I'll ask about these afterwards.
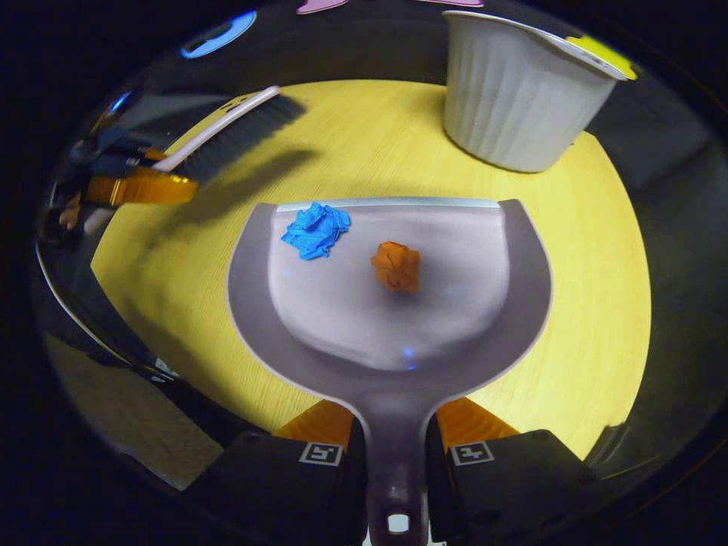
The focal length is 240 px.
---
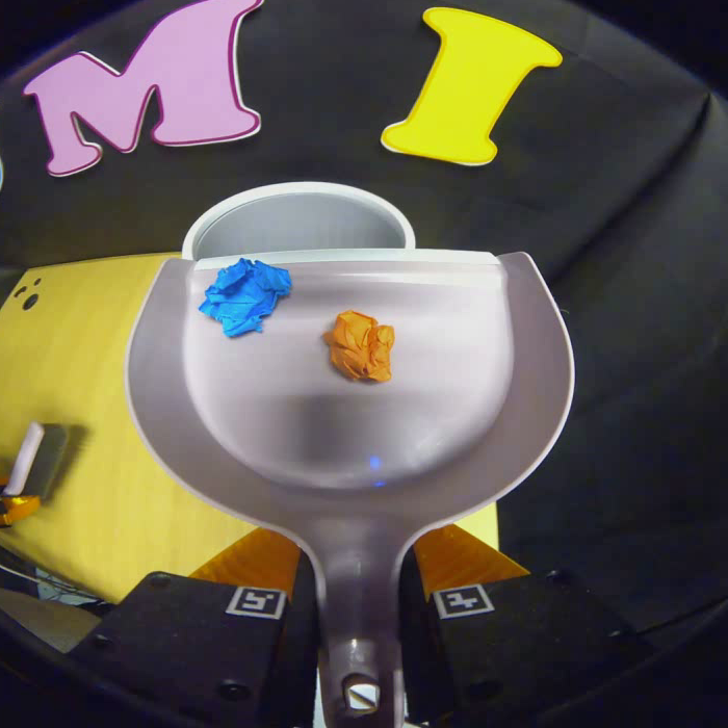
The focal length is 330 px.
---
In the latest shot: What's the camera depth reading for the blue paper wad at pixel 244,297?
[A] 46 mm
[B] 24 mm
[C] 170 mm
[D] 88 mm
C
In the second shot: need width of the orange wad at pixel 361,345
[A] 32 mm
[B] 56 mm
A
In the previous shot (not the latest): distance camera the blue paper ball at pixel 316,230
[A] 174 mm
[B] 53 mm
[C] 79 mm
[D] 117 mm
A
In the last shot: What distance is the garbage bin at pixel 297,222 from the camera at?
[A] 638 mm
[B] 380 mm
B
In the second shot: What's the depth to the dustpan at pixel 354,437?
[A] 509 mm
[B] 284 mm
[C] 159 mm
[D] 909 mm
C
